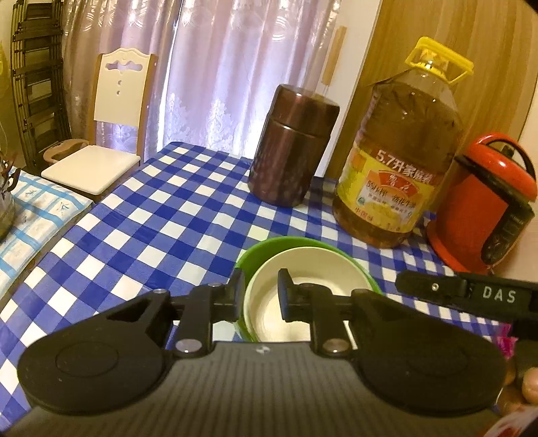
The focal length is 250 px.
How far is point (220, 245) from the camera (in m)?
0.325
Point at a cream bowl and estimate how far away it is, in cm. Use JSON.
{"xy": [312, 269], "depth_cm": 24.1}
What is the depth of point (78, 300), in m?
0.197
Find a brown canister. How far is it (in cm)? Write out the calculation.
Position in the image: (292, 148)
Edge pixels: (260, 137), (320, 158)
Size in pixels = sqrt((320 - 260)^2 + (158 - 137)^2) = 64 px
Actual size: about 10.7 cm
Distance = focal length * actual size / size in pixels = 250 * 10.7 / 64 = 41.8 cm
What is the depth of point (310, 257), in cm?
23.8
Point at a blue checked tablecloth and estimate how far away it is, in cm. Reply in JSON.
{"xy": [161, 222], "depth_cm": 32.7}
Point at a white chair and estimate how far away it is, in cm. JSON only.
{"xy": [116, 104], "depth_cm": 102.9}
